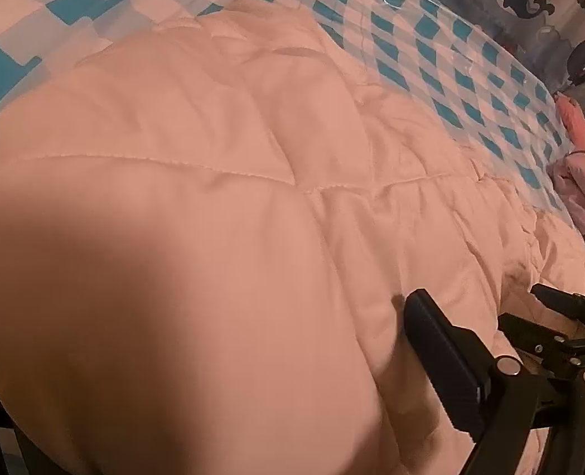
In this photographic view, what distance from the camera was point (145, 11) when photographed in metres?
0.220

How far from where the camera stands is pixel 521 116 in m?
0.693

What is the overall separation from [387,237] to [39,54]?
219 mm

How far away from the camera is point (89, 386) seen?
0.061 metres

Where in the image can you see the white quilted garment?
[190,226]

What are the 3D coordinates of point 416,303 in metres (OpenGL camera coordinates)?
(0.042, -0.023, -0.112)

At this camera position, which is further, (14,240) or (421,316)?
(421,316)

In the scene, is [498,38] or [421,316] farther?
[498,38]

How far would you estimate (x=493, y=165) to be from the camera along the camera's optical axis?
458 millimetres

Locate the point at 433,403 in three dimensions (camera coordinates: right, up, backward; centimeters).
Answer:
(4.9, -5.9, -10.4)

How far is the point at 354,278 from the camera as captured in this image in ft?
0.362

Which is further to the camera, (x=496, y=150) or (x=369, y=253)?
(x=496, y=150)

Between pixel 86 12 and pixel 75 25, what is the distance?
0.023 meters

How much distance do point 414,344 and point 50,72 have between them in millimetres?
228

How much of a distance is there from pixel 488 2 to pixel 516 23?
153 millimetres

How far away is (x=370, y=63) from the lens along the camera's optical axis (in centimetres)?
42.2

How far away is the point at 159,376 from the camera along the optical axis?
6.5 cm

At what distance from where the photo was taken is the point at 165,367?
0.066 metres
